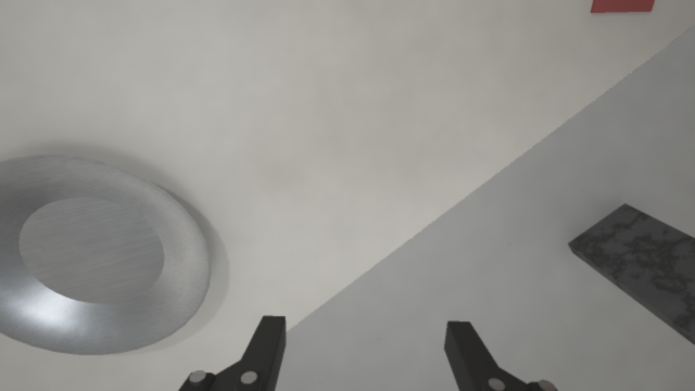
[INFO] distance from the spot at pixel (215, 338) to the plate at (95, 257): 11.5cm
[INFO] the plate at (95, 257) depth: 24.7cm
[INFO] the spot at pixel (453, 163) depth value: 27.4cm
[INFO] measured distance the spot at pixel (472, 21) to the spot at pixel (453, 163): 9.8cm
